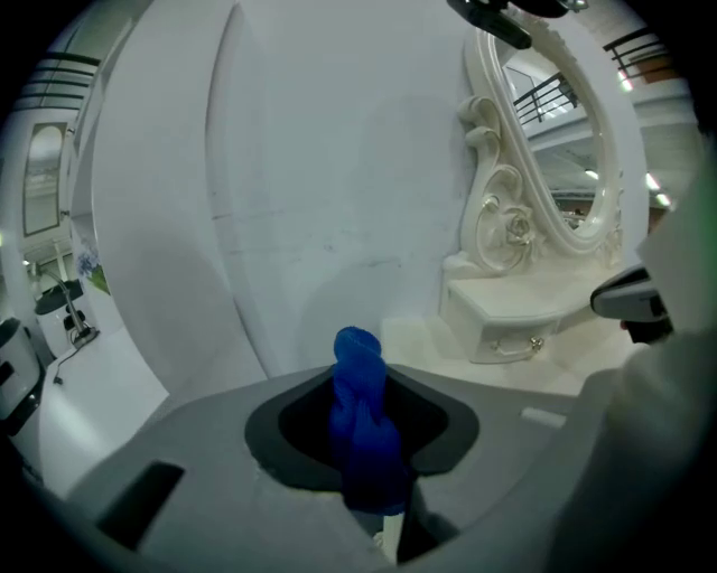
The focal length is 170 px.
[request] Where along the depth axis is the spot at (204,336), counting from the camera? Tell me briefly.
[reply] Somewhere near 26.8 centimetres.
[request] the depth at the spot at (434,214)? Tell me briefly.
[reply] Somewhere near 27.4 centimetres.
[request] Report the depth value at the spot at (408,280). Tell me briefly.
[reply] Maybe 32.2 centimetres.
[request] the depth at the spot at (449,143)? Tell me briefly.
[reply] That's 22.4 centimetres.
